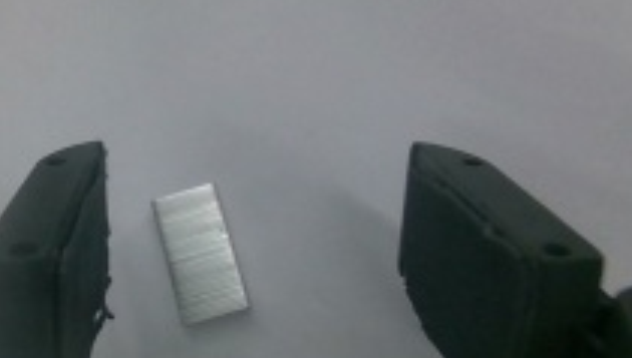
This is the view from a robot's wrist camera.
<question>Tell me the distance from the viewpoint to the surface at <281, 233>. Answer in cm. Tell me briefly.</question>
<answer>That's 12.9 cm.</answer>
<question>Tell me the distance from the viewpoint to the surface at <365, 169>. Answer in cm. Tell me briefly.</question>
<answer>That's 13.3 cm.</answer>
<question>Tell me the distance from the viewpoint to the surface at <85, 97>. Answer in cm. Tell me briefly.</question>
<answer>That's 13.3 cm.</answer>
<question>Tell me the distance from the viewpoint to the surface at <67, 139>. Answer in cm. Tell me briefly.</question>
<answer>That's 13.0 cm.</answer>
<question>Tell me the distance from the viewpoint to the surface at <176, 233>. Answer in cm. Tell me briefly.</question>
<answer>That's 12.6 cm.</answer>
